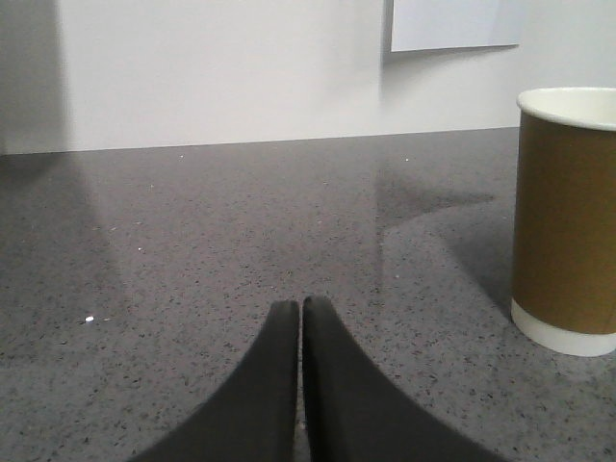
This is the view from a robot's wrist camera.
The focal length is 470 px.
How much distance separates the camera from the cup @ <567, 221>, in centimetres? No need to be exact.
About 23 cm.
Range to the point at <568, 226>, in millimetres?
About 235 mm.
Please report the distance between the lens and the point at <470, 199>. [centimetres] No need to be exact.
About 44 cm.
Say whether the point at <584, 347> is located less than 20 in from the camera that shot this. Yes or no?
Yes.
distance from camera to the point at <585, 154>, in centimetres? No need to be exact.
About 22 cm.
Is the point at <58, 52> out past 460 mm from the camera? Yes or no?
Yes.
